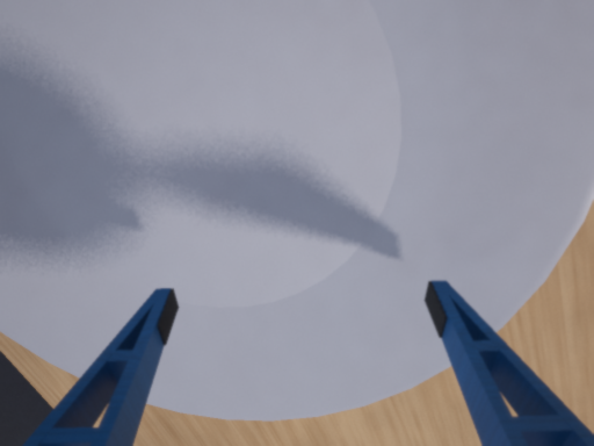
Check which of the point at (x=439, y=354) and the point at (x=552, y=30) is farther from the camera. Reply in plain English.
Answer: The point at (x=439, y=354).
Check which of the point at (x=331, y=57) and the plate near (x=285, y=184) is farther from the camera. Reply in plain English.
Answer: The plate near (x=285, y=184).
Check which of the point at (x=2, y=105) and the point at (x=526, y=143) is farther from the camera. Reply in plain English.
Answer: The point at (x=2, y=105).
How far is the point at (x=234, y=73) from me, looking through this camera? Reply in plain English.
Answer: 12.4 centimetres, roughly.
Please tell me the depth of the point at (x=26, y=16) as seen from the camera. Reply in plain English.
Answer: Depth: 12.5 centimetres.
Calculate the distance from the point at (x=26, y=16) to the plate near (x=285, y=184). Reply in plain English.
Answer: My estimate is 10.2 centimetres.
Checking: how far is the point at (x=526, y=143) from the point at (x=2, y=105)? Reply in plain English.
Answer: roughly 18.0 centimetres
